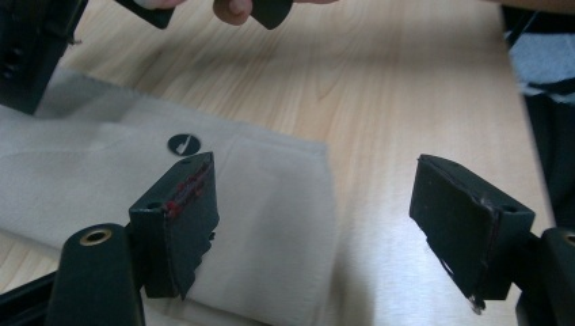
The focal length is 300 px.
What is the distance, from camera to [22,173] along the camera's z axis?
0.535 feet

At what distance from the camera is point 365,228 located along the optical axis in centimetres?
14.2

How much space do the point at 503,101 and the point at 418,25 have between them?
9.5 centimetres

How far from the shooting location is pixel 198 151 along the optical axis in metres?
0.17

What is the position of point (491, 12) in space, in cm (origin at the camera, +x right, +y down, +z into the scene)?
(17.4, -12.8, 24.9)

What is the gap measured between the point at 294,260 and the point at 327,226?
0.075 ft

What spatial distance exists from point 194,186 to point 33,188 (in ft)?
0.44

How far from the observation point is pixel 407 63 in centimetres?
21.4

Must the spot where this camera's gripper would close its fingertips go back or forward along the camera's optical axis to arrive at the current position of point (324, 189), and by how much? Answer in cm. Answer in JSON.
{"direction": "forward", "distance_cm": 4.2}

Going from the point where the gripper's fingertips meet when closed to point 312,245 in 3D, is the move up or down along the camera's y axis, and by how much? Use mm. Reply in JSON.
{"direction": "down", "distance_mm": 31}

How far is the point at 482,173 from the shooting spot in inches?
6.26

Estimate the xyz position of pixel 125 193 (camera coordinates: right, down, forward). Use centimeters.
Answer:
(-8.6, 1.6, 15.5)

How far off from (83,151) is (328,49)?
17.9 centimetres

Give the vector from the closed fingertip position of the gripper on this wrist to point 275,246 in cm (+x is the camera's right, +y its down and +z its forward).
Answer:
(-1.5, 3.2, 2.5)

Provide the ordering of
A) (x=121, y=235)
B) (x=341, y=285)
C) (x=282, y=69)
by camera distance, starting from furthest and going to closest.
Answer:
(x=282, y=69) > (x=341, y=285) > (x=121, y=235)

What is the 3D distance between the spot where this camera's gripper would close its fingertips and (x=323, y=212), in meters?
0.04

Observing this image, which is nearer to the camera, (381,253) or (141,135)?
(381,253)

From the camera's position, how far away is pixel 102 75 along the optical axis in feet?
0.69

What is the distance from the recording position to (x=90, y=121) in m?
0.18

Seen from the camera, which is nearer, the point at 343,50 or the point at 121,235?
the point at 121,235

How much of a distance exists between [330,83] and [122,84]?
0.477 ft

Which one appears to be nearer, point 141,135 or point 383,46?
point 141,135

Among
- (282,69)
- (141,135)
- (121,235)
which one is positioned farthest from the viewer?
(282,69)

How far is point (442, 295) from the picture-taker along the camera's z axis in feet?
0.41

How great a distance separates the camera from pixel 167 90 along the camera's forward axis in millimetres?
201

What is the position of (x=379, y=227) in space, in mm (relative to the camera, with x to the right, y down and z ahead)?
(44, 31, 143)

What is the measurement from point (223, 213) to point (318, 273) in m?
0.06
